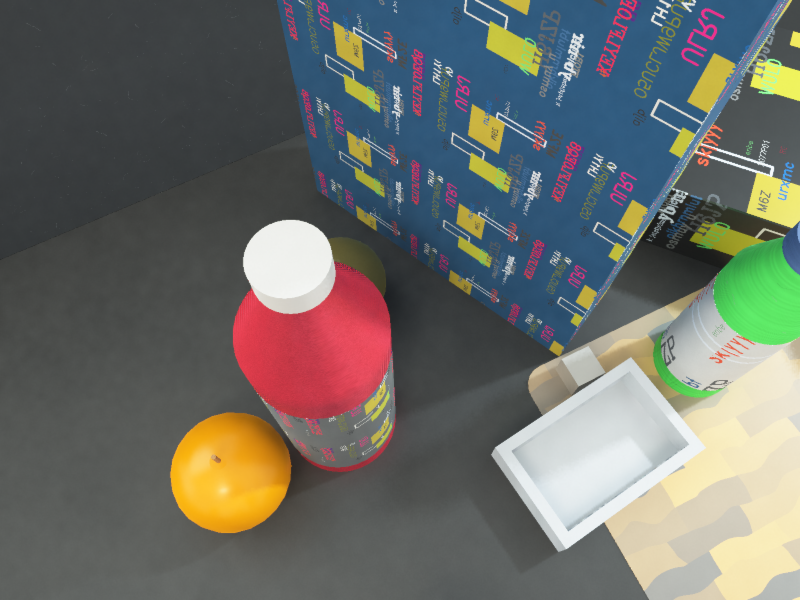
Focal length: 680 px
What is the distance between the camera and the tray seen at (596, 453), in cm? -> About 40.9 cm.
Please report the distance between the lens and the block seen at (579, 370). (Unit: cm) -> I'd say 41.4 cm.
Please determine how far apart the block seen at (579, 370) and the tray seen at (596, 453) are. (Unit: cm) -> My estimate is 5.1 cm.
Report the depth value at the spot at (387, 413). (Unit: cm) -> Close to 35.8 cm.
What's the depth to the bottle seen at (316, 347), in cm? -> The depth is 25.5 cm.
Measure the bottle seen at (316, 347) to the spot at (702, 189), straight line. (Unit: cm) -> I'd say 28.2 cm.
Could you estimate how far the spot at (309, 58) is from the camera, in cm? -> The spot at (309, 58) sits about 35.9 cm away.
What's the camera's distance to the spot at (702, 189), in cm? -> 41.4 cm, roughly.
